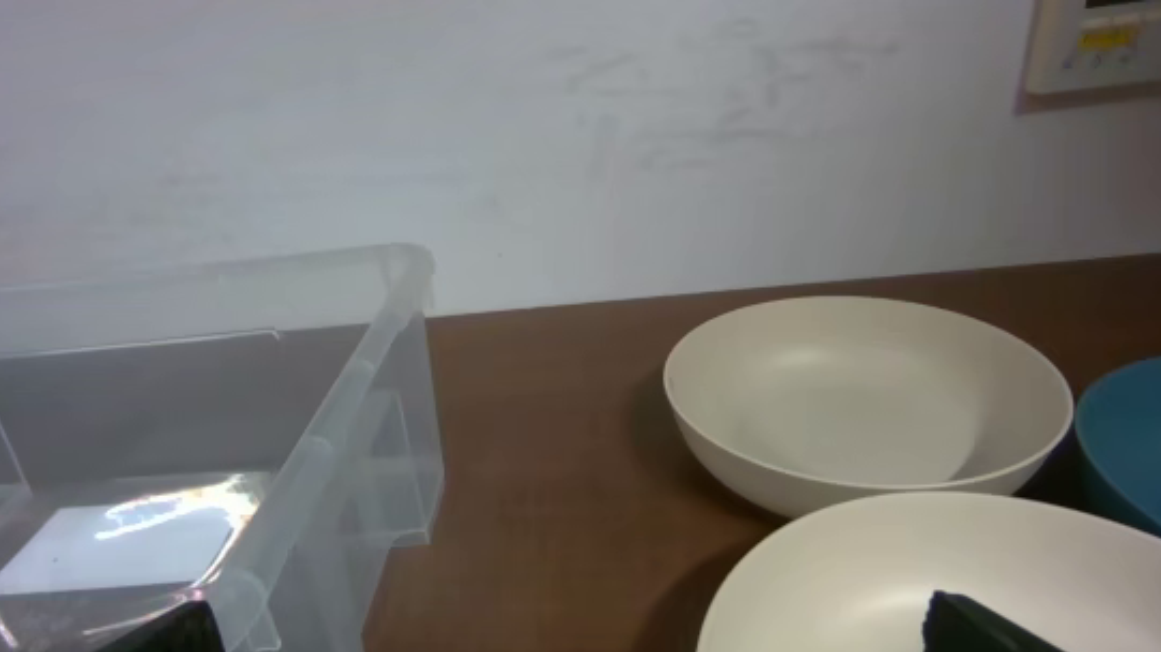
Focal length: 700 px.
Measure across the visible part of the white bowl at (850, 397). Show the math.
True span ≈ 19.6 cm
Edges: (680, 419), (1062, 380)
Apparent span = √((1062 − 680)² + (419 − 380)²) = 384 px
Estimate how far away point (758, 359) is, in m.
0.47
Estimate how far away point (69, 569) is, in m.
0.38
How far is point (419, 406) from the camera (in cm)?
36.2
